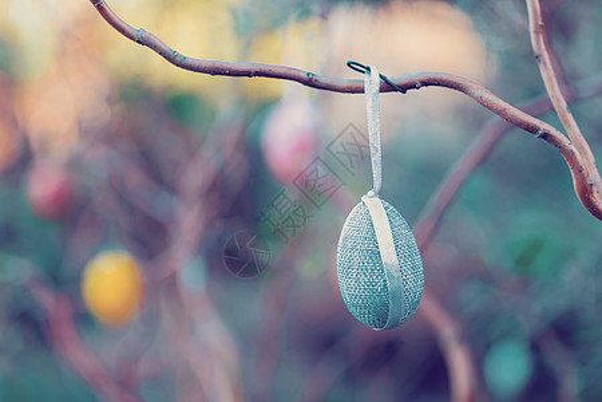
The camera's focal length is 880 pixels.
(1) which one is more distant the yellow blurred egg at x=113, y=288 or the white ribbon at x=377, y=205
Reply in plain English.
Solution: That would be the yellow blurred egg.
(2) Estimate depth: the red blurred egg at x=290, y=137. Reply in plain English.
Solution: 63.8 cm or so.
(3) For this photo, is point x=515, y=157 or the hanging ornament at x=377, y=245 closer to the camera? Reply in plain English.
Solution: That would be the hanging ornament at x=377, y=245.
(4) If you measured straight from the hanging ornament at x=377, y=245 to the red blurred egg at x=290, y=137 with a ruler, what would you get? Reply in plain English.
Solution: 29.6 cm or so.
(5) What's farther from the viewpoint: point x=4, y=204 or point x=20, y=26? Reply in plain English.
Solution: The more distant is point x=4, y=204.
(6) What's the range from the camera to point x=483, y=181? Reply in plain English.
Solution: Looks like 78.3 cm.
